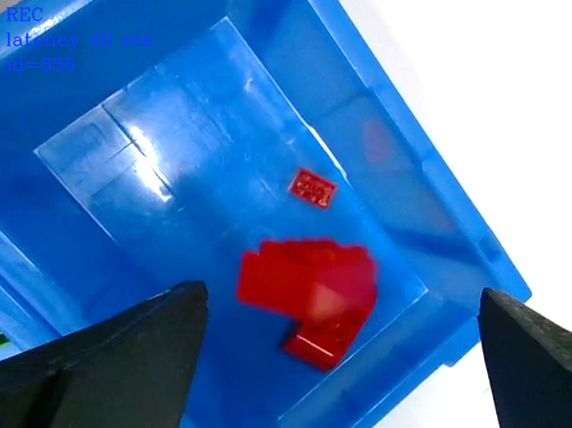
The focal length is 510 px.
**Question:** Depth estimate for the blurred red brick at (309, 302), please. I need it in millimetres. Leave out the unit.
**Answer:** 276

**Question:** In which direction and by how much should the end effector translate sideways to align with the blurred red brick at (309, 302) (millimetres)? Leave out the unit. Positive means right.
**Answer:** -22

